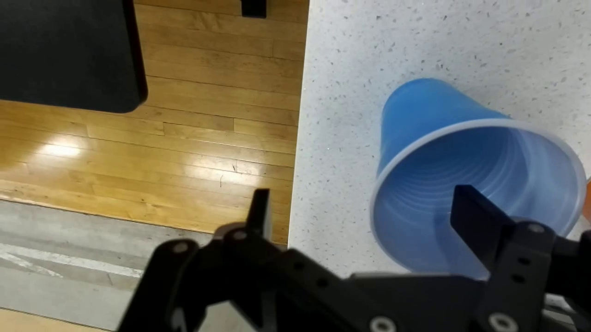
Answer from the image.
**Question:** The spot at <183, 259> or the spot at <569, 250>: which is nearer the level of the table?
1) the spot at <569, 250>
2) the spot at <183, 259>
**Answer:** 1) the spot at <569, 250>

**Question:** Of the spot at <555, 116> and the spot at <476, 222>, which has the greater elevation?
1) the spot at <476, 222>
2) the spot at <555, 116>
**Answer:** 1) the spot at <476, 222>

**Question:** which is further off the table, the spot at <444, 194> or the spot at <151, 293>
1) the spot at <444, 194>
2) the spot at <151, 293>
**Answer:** 2) the spot at <151, 293>

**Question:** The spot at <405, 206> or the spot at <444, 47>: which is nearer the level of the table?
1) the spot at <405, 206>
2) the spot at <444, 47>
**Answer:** 2) the spot at <444, 47>

